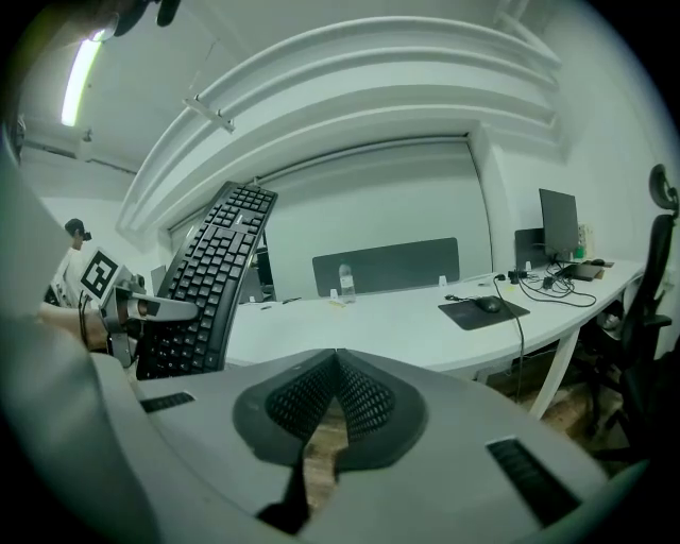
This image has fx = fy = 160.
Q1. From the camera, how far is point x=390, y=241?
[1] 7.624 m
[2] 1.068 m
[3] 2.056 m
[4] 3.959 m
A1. 2

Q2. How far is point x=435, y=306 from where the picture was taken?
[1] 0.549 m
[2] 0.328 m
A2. 1

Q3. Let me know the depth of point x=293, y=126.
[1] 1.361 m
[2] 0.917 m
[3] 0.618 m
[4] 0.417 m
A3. 2

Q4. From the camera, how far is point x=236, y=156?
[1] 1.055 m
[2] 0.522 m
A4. 1

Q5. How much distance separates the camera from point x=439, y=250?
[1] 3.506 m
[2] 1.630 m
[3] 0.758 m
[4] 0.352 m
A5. 3

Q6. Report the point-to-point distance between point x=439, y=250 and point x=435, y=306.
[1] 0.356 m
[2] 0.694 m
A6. 1

